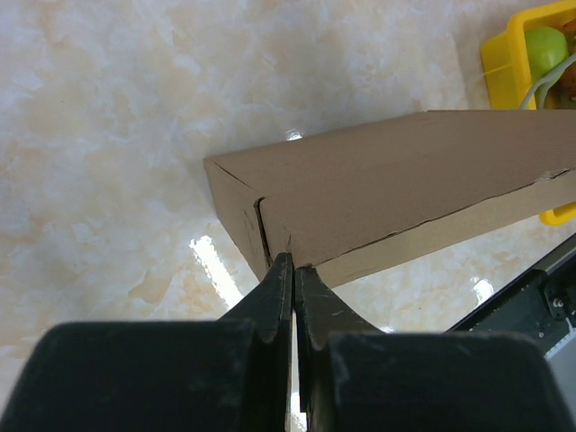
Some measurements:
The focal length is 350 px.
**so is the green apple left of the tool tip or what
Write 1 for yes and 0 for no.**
0

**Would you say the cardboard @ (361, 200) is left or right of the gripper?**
right

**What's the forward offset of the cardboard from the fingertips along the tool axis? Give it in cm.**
3.3 cm

